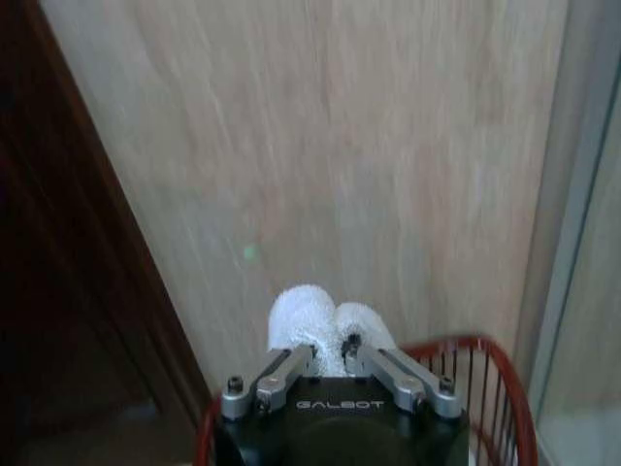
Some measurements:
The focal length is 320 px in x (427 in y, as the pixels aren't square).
Need depth of point (481, 427) from the camera.
Answer: 453 millimeters.
